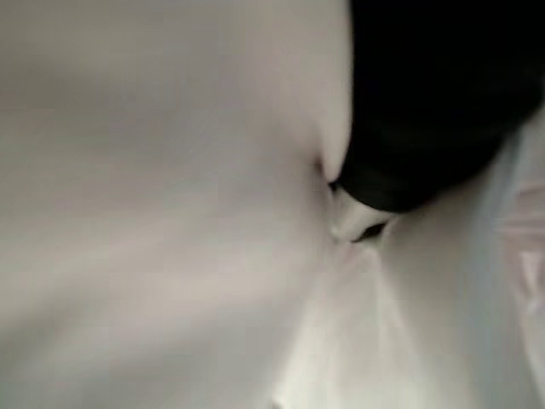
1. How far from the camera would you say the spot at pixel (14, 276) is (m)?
0.064 m
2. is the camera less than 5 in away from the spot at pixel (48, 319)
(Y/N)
Y
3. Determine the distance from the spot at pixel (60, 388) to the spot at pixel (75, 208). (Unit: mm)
53 mm
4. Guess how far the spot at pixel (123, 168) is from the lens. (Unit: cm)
6.5 cm
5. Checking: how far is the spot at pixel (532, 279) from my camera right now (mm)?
67 mm
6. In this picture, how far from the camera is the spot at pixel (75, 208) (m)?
0.066 m
